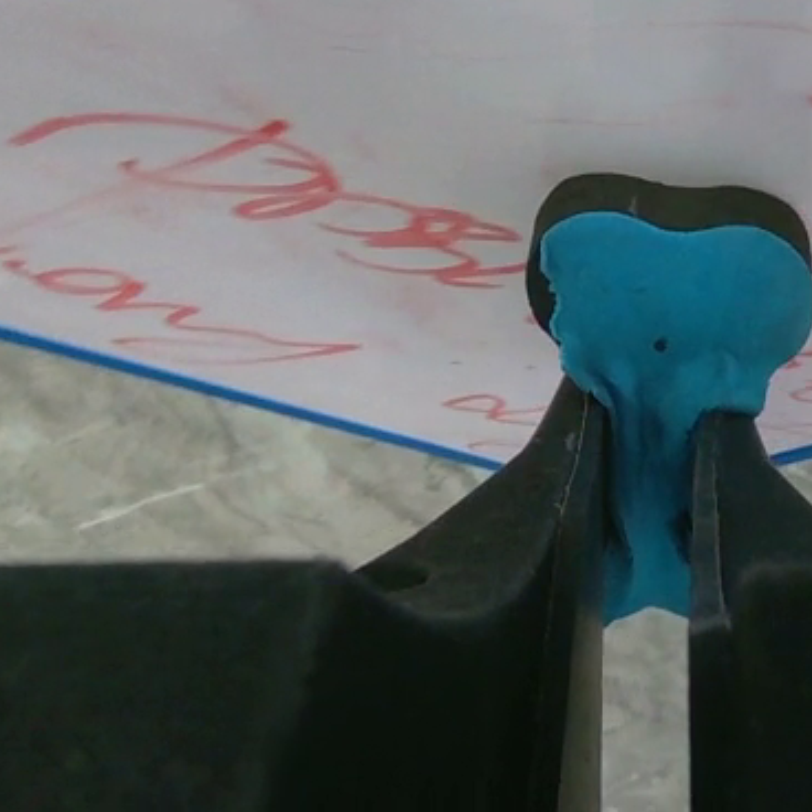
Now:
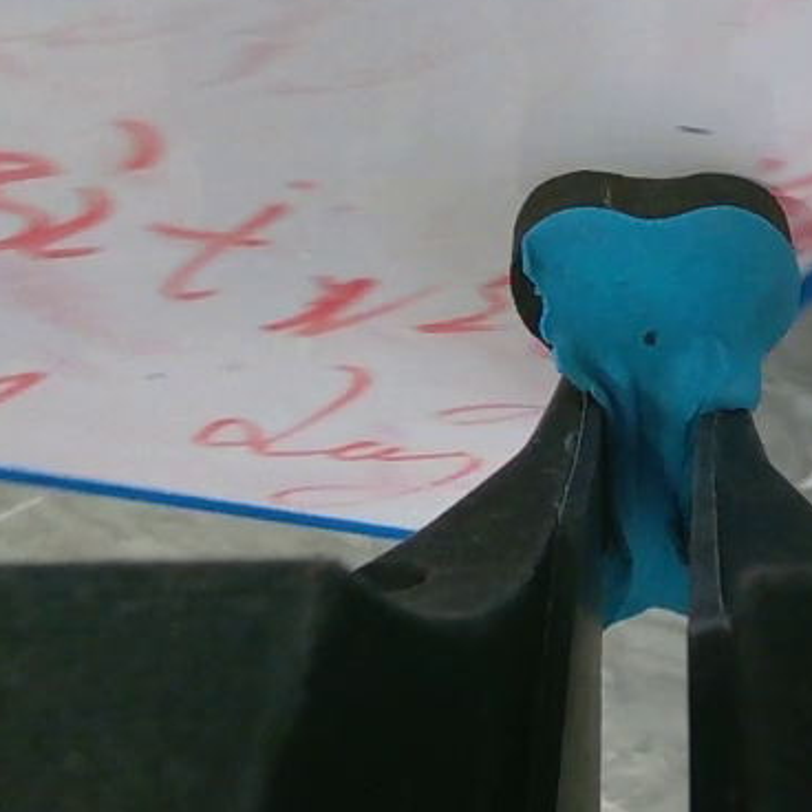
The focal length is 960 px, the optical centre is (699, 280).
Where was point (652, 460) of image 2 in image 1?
moved
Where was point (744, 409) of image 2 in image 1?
on the gripper
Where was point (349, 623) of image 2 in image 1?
on the gripper
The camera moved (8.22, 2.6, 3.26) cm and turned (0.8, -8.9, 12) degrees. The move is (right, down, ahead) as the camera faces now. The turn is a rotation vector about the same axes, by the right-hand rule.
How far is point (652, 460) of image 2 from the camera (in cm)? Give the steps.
In image 1: it moved, so can't triangulate
Depth ≈ 12.6 cm
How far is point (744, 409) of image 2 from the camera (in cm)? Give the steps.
In image 1: it moves with the camera, so can't triangulate
Depth ≈ 12.6 cm
